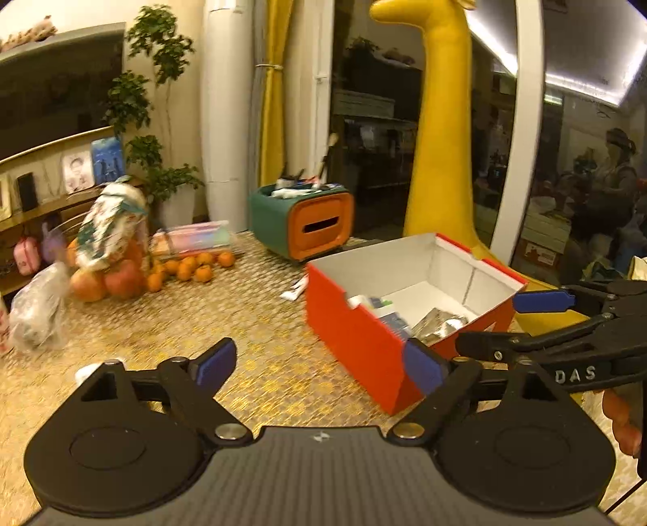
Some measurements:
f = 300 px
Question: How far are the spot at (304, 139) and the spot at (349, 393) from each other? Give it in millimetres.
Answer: About 1523 mm apart.

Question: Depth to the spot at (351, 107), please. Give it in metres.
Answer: Maybe 1.706 m.

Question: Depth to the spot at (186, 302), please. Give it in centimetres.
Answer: It's roughly 49.7 cm from the lens.

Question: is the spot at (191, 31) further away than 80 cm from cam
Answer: yes

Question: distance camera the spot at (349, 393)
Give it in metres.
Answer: The spot at (349, 393) sits about 0.347 m away.

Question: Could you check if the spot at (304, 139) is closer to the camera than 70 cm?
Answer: no

